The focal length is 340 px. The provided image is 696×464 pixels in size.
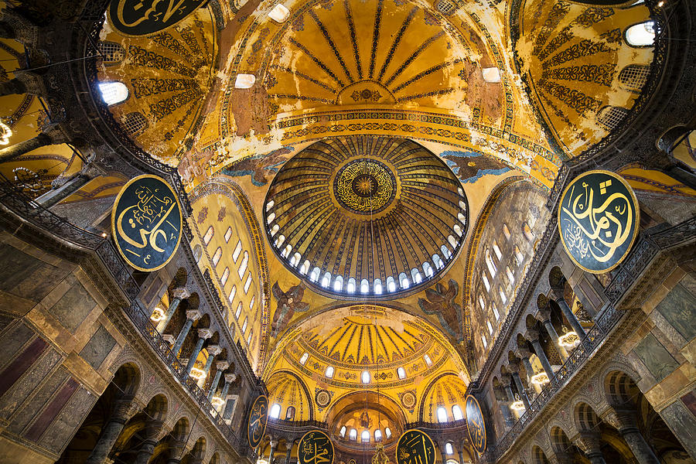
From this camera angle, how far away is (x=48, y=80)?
252 inches

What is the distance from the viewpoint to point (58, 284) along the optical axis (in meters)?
5.64

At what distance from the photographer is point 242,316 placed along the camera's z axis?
14.1m

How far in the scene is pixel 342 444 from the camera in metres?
19.4

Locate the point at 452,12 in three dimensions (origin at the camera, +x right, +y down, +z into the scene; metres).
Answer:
(2.69, -5.67, 8.85)

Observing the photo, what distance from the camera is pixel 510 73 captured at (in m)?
8.77

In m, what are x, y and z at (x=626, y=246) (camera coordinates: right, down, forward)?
(5.04, 0.26, 6.20)

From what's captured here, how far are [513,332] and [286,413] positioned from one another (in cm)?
1336

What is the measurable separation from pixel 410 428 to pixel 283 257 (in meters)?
11.6

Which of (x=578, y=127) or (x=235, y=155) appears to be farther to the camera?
(x=235, y=155)

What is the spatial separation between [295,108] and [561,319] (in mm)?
10865

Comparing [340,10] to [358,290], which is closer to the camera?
[340,10]

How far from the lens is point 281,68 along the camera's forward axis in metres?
10.5

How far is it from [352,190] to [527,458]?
13396 mm

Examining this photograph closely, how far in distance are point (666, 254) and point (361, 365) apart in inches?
689

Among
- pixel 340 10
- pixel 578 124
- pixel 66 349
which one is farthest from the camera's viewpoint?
pixel 340 10

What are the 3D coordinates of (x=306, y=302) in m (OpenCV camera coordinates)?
(-2.15, 3.68, 17.77)

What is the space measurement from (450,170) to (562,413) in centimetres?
926

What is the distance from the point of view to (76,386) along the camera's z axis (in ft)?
19.1

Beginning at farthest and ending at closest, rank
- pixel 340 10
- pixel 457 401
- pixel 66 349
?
pixel 457 401, pixel 340 10, pixel 66 349

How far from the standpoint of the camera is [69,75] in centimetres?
651

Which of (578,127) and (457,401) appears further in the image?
(457,401)

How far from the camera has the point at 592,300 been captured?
25.0 feet
